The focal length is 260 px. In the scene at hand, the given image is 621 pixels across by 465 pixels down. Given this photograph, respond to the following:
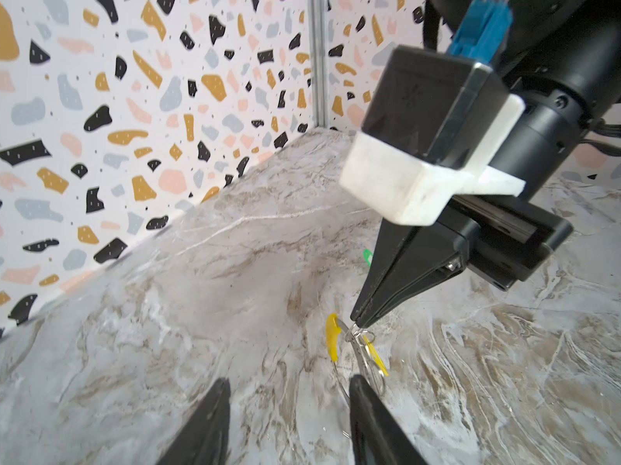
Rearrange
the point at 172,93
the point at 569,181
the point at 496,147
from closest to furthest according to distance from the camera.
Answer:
1. the point at 496,147
2. the point at 172,93
3. the point at 569,181

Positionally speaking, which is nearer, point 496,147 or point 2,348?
point 496,147

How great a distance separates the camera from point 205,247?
0.470 m

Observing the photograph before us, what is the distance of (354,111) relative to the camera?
78.6 centimetres

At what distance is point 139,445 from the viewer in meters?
0.256

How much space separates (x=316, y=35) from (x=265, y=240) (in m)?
0.563

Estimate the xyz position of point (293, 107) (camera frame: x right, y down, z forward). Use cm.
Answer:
(-5.4, -33.0, 75.6)

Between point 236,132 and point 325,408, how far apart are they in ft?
1.869

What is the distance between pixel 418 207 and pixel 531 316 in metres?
0.367

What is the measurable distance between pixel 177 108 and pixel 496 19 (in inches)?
21.62

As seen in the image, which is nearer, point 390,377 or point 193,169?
point 390,377

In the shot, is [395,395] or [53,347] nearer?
[395,395]

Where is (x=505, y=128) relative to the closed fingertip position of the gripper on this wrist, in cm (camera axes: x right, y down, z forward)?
(7.4, -8.7, 0.4)

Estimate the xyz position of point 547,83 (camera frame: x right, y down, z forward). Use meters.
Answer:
(0.121, -0.072, 0.150)

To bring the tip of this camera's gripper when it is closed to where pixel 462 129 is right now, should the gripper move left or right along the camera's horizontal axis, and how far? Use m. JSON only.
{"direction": "right", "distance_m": 0.052}

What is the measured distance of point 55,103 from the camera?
35.5cm

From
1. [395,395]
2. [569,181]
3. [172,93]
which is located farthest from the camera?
[569,181]

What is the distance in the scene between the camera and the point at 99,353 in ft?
1.086

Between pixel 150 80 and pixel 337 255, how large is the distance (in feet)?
1.435

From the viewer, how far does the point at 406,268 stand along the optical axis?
0.155 m

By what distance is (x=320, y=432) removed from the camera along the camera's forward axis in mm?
263

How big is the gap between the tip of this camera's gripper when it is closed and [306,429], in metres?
0.223

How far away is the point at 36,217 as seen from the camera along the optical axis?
0.370 meters

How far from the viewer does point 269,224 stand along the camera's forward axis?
1.651 feet

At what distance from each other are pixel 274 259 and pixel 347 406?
0.230m

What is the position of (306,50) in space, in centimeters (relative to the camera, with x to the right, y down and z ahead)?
(-1.6, -45.5, 72.1)

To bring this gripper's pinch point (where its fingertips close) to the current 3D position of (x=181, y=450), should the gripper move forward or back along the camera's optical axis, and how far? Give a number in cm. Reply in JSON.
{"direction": "back", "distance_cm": 3.3}
